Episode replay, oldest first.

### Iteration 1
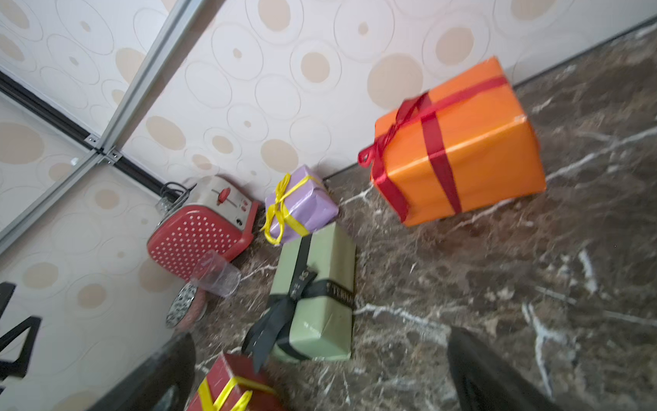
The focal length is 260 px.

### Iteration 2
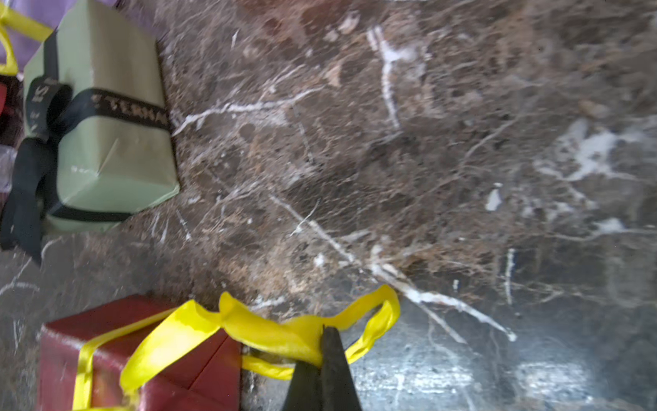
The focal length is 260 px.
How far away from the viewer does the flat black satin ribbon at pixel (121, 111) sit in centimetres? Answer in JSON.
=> {"estimate_cm": 20.9}
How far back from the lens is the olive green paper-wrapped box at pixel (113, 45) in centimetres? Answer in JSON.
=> {"estimate_cm": 22.1}
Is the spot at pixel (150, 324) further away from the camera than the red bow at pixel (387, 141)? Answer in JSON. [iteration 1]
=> {"estimate": true}
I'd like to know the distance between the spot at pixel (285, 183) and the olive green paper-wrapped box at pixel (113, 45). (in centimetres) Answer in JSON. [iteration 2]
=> {"estimate_cm": 19.9}
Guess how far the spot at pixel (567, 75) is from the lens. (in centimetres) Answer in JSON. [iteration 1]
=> {"estimate_cm": 38.0}
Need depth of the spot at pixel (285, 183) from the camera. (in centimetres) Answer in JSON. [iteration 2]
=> {"estimate_cm": 20.0}
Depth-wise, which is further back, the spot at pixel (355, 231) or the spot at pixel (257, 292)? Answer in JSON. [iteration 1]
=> {"estimate": "spot at pixel (257, 292)"}
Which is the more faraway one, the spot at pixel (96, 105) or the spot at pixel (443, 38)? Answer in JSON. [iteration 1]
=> {"estimate": "spot at pixel (96, 105)"}
